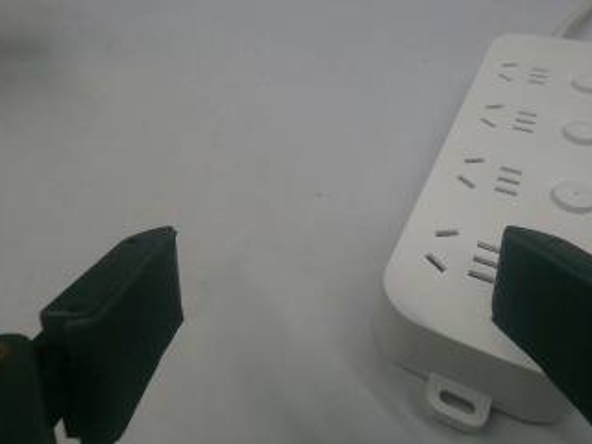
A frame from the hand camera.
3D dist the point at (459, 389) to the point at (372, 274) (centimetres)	5.5
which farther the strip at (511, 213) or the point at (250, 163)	point at (250, 163)
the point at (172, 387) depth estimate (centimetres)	13.9
